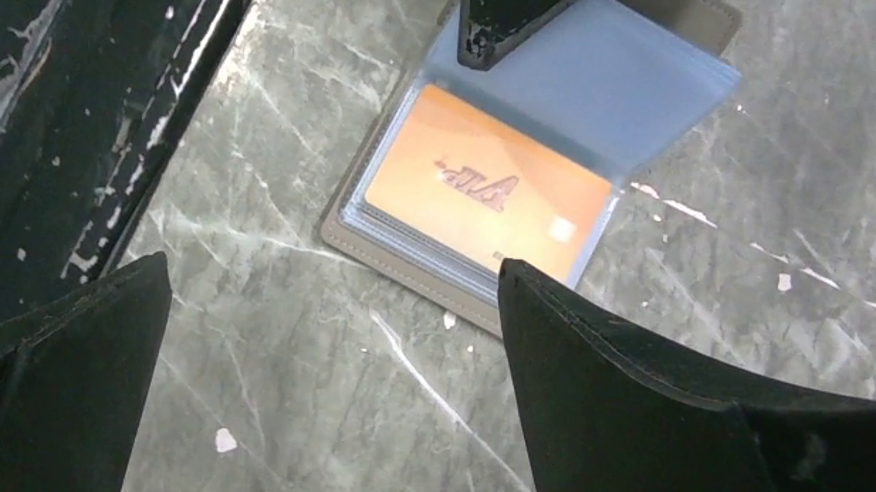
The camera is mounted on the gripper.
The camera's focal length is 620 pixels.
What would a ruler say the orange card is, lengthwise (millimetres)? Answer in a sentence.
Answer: It's 88mm long.
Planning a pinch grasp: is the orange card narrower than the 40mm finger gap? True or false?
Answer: false
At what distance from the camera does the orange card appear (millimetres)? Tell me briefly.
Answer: About 245mm.
